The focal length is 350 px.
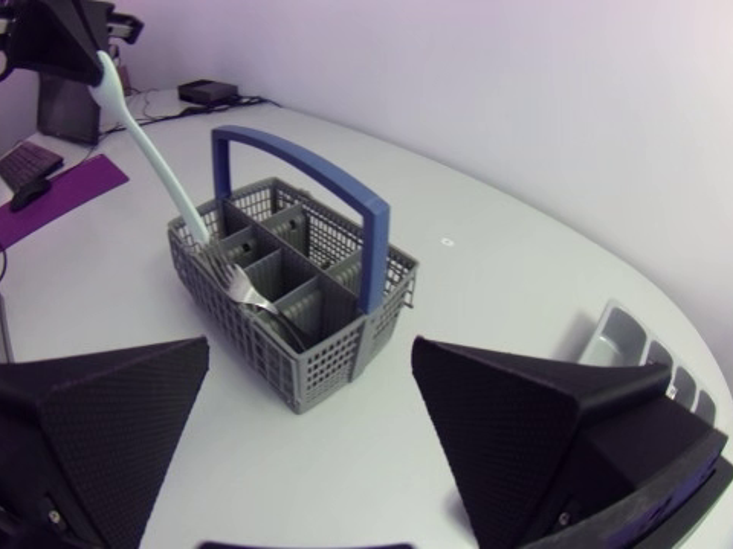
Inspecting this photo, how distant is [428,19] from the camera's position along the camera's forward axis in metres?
0.589

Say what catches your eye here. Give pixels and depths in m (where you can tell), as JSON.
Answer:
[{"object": "green utensil", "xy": [153, 153]}, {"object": "basket", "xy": [329, 359], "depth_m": 0.268}]

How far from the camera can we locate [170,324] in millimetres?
365

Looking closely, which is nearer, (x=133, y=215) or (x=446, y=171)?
(x=133, y=215)

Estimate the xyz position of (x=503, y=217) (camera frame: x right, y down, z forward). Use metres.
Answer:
(0.266, -0.106, 0.629)

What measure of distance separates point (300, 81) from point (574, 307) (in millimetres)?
897

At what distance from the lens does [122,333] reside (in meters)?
0.341

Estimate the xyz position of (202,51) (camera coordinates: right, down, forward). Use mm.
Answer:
(-616, -886, 1045)

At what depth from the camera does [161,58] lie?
4.067 feet

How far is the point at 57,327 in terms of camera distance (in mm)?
320

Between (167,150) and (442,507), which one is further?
(167,150)

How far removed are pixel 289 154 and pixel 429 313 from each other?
274 millimetres

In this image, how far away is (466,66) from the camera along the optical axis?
0.611 m

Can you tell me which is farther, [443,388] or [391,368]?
[391,368]

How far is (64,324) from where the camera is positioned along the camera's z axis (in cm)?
32.8

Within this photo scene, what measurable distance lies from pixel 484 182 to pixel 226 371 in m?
0.657

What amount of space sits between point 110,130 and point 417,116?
0.918 m

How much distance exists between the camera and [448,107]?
0.693 m
